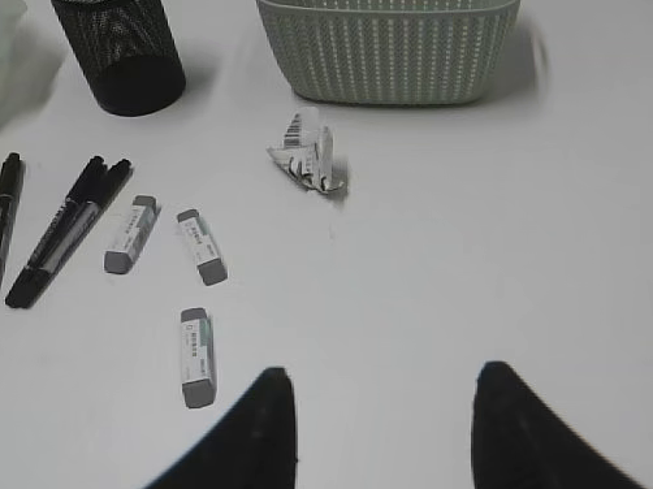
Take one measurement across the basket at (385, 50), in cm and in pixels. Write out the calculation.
Real size ≈ 16.9 cm
Edge pixels: (273, 50), (501, 50)
Size in pixels = 501 - 273 = 228 px
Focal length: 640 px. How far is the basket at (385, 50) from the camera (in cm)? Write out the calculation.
Distance from the camera = focal length * real size / size in pixels = 640 * 16.9 / 228 = 47.4 cm
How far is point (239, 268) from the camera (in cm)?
41.5
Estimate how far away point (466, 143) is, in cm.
48.2
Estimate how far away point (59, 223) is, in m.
0.432
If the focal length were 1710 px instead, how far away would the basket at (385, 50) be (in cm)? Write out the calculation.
Distance from the camera = focal length * real size / size in pixels = 1710 * 16.9 / 228 = 126.7 cm
